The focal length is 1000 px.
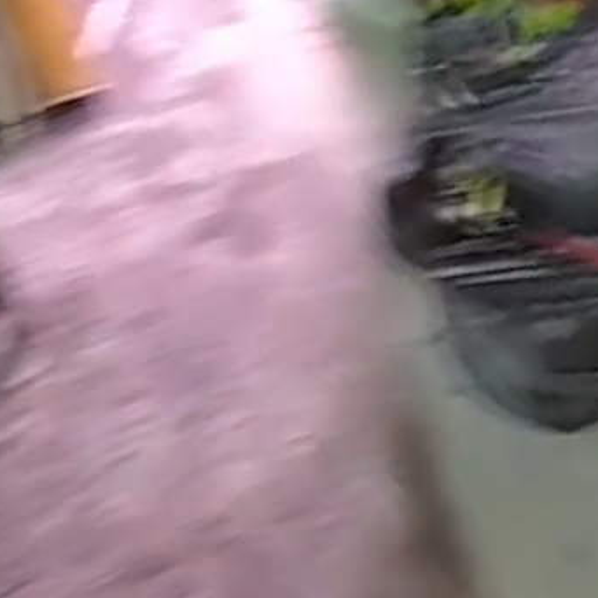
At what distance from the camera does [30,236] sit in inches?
70.24

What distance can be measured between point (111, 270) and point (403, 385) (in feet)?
1.782

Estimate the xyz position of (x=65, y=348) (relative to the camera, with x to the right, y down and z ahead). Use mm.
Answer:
(-384, 80, 1707)

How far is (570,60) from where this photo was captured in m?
1.390

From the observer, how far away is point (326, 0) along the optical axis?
1991mm

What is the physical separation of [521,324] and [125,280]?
69.8cm

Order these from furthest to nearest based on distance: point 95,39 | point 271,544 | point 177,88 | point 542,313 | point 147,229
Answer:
point 95,39 > point 177,88 > point 147,229 > point 271,544 > point 542,313

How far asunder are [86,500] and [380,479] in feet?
1.473

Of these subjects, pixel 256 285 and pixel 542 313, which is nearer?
pixel 542 313

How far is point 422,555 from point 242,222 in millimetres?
708

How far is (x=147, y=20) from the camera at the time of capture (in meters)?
2.206

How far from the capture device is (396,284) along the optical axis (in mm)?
1671

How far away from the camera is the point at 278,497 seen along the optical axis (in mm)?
1585

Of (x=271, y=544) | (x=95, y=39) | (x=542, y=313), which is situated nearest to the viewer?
(x=542, y=313)

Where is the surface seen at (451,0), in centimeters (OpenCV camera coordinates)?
(24.1, -47.2, 153.7)

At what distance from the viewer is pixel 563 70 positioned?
1.392 metres

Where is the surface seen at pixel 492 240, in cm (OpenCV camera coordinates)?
(28.3, -8.5, 144.3)

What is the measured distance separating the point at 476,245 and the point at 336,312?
0.322m

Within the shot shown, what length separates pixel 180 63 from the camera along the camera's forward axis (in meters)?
2.002

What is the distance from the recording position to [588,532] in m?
1.599

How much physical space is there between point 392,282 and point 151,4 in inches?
37.43

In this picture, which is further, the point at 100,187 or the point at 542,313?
the point at 100,187

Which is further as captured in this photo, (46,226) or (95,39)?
(95,39)
